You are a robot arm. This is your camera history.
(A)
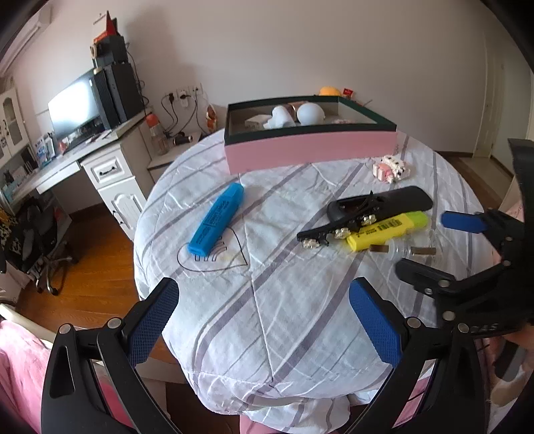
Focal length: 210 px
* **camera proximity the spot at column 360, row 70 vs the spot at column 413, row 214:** The spot at column 413, row 214.
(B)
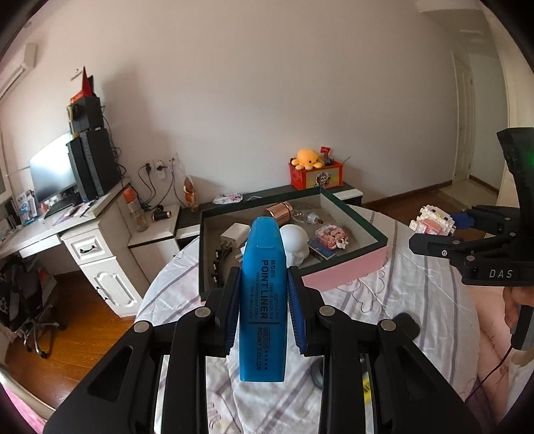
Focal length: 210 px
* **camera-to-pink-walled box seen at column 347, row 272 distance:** 26.8 cm.
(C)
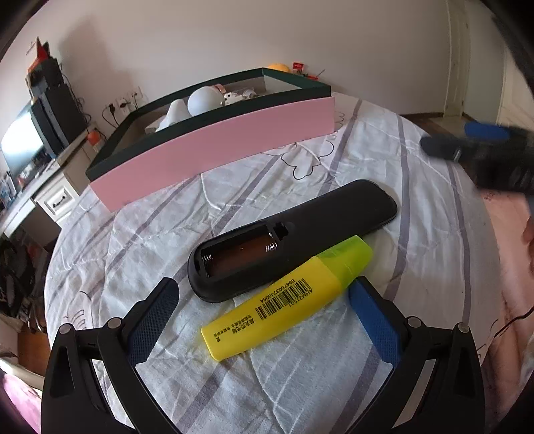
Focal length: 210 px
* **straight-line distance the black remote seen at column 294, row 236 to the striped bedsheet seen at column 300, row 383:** 8.2 cm.
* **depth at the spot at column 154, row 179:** 18.6 cm.
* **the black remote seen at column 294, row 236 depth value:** 11.9 cm.
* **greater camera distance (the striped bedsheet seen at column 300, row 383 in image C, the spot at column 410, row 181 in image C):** The spot at column 410, row 181 in image C.
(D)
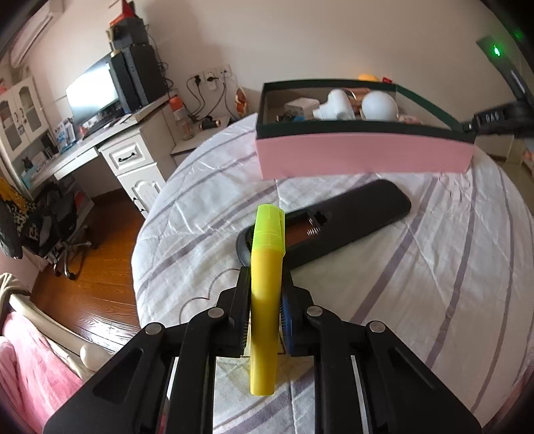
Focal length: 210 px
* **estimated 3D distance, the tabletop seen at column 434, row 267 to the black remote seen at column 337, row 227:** 8.3 cm.
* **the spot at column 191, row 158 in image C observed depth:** 18.7 cm.
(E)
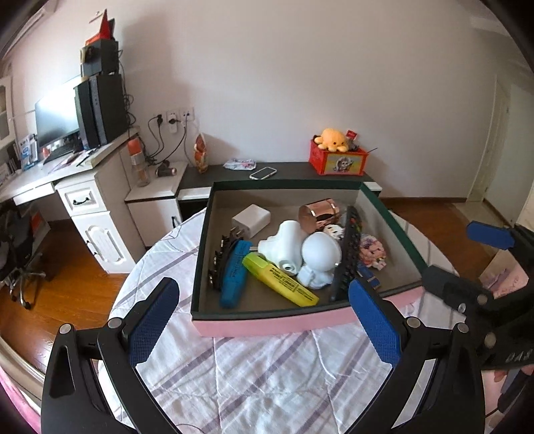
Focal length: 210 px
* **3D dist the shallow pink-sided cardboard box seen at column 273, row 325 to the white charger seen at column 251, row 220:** 16.4 cm.
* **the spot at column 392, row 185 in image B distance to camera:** 175.3 cm.
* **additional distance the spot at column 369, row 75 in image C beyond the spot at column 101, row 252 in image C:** 109.9 cm.
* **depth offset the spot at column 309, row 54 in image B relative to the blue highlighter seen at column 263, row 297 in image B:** 96.9 cm.
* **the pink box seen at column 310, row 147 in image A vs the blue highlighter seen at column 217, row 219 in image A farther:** The pink box.
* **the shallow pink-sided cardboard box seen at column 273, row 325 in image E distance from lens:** 17.9 cm.
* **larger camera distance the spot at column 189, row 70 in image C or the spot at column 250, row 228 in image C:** The spot at column 189, row 70 in image C.
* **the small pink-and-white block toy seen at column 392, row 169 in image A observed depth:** 23.6 cm.
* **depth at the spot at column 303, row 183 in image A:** 25.3 cm.
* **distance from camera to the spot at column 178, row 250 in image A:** 19.4 cm.
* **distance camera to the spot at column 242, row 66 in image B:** 102.9 cm.
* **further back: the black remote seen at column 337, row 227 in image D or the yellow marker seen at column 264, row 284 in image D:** The black remote.
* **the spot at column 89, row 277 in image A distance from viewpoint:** 102.7 cm.
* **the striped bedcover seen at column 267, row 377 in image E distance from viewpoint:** 15.7 cm.
